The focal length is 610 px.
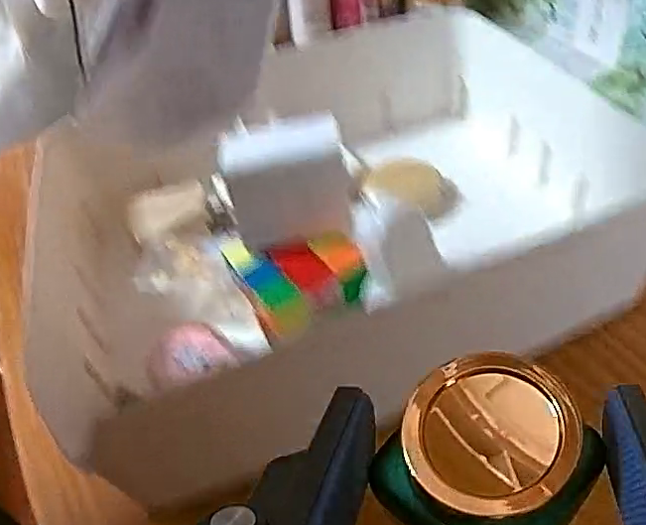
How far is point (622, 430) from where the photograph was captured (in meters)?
0.093

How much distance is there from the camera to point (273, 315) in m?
0.272

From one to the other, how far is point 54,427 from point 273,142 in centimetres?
15.4

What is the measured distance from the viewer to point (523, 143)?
15.36 inches

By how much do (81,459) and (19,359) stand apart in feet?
0.546

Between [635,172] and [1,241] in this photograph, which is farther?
[1,241]

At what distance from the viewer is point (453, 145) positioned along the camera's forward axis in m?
0.434

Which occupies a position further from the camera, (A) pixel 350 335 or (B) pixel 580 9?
(B) pixel 580 9

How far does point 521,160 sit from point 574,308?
0.155 meters

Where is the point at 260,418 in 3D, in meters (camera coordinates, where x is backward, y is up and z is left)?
(-0.240, -0.061, 0.027)

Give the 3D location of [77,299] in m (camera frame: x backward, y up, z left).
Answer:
(-0.339, -0.022, 0.145)

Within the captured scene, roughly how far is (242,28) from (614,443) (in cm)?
13.6

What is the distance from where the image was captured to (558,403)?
9.6 centimetres

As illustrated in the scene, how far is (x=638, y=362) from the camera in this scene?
10.93 inches

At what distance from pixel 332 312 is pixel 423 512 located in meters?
0.184

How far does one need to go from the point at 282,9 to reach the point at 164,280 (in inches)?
14.70

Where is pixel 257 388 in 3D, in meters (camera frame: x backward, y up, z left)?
(-0.226, -0.046, 0.026)

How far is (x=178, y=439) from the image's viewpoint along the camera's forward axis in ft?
0.753

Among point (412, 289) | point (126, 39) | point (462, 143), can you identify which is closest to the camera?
point (126, 39)

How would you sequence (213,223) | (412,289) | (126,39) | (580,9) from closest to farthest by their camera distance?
1. (126,39)
2. (412,289)
3. (213,223)
4. (580,9)

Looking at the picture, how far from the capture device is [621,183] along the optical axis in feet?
1.005

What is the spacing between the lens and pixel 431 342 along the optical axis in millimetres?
248

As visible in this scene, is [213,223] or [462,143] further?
[462,143]
